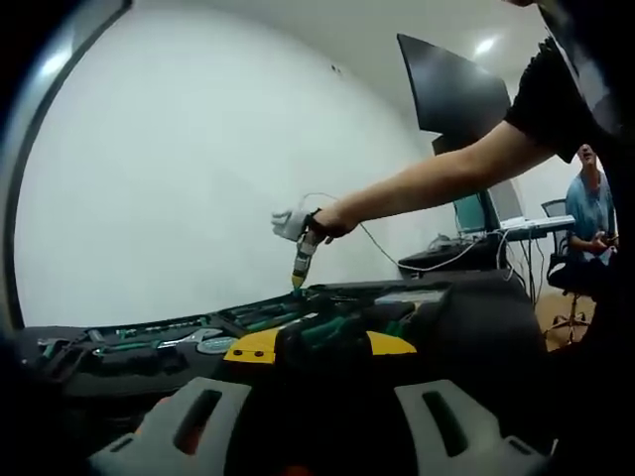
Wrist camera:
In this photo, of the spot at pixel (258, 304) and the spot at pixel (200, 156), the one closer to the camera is the spot at pixel (258, 304).
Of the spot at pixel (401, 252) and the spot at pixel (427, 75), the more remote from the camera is the spot at pixel (401, 252).
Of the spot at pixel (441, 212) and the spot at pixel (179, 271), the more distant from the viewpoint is the spot at pixel (441, 212).
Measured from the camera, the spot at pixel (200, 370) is 133 mm away.
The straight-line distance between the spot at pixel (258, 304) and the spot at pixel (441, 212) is 2334 mm.
